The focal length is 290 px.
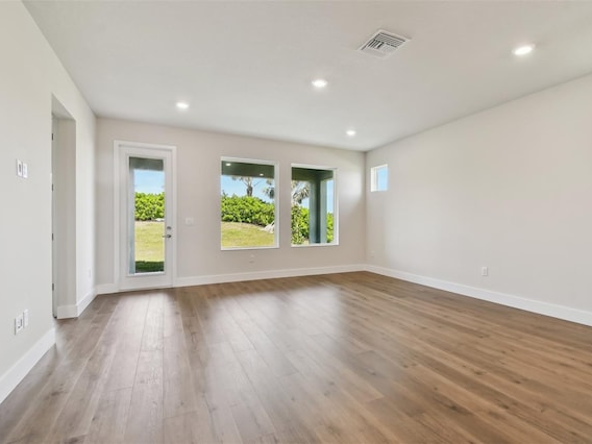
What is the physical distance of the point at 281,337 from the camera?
9.58 feet

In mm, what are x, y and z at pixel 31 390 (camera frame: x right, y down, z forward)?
(-1771, 1132, 2055)

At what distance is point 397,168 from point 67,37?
518 centimetres

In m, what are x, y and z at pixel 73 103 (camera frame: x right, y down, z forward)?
(-2.56, -1.37, 3.50)

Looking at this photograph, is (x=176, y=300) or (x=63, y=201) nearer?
(x=63, y=201)

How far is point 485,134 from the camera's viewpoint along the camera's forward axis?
417 centimetres

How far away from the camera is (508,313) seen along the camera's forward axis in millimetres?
3572

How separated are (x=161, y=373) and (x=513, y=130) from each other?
15.9 feet

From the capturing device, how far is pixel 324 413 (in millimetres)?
1736

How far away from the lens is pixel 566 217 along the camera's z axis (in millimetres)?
3318

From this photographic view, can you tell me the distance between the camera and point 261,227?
19.7ft

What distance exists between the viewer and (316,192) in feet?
22.2

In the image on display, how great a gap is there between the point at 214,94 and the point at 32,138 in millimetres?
1949

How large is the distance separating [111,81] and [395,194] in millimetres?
4938

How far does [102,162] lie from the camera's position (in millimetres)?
4759

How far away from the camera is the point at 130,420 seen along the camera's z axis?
1711 millimetres

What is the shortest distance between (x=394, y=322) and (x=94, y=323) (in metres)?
3.36

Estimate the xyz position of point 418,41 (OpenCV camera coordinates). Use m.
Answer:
(1.09, -1.60, 2.56)

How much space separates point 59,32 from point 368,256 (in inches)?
238

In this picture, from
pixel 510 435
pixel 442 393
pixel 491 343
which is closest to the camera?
pixel 510 435

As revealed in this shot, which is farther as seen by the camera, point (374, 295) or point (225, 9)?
point (374, 295)

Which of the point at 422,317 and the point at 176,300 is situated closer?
the point at 422,317

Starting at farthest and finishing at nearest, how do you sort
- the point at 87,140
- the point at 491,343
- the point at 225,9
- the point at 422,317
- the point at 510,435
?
the point at 87,140
the point at 422,317
the point at 491,343
the point at 225,9
the point at 510,435
